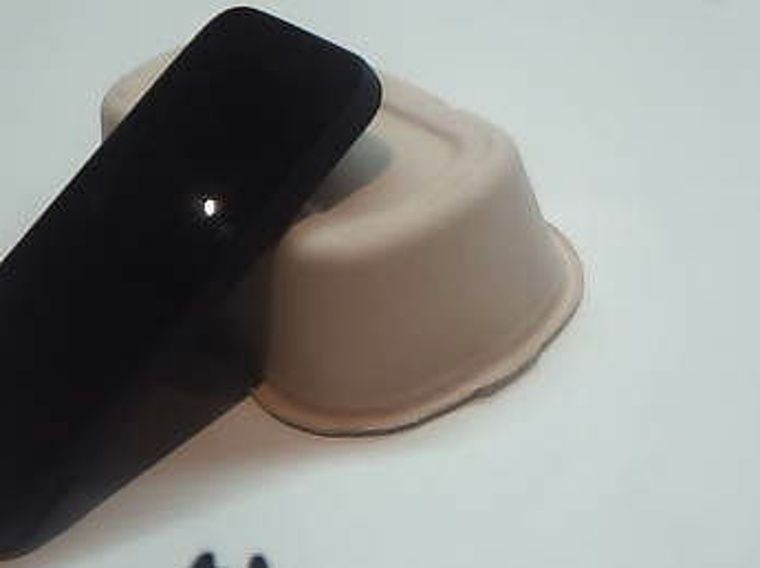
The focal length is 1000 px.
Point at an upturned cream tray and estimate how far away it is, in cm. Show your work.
Location: (426, 245)
Opposite edges: (315, 432), (512, 143)
Apparent span = sqrt((512 - 315)**2 + (432 - 143)**2) = 350 px
Physical span ~ 10.1 cm
Depth = focal length * physical span / apparent span = 1000 * 10.1 / 350 = 28.9 cm
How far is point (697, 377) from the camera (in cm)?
27.7
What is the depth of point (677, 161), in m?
0.36
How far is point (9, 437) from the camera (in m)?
0.27
